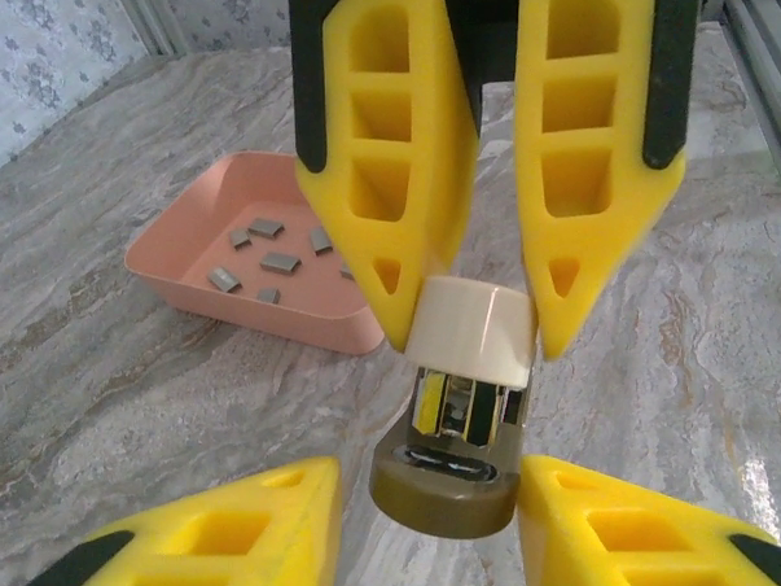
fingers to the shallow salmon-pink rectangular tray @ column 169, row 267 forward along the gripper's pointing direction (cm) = 25.6
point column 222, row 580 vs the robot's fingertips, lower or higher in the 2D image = lower
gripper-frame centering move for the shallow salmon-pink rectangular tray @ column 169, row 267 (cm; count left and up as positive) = [18.0, -6.4]
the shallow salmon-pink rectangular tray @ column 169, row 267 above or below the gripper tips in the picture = above
